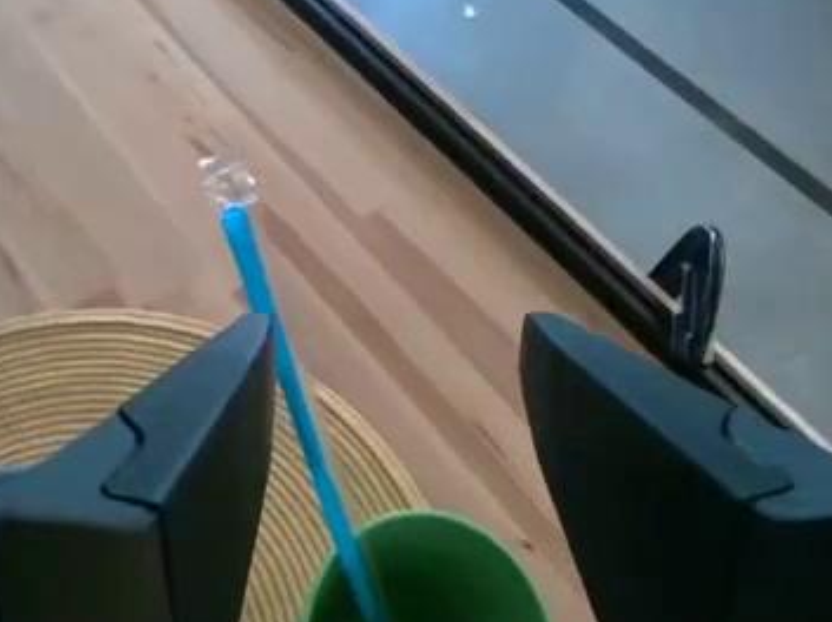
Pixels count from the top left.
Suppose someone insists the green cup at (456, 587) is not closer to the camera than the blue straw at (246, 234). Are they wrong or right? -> right
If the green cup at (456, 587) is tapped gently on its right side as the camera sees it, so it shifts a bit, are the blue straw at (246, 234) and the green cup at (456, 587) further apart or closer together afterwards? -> closer together
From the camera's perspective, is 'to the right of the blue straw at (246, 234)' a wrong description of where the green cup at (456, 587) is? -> no
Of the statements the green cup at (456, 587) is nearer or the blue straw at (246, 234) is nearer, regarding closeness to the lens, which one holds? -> the blue straw is nearer
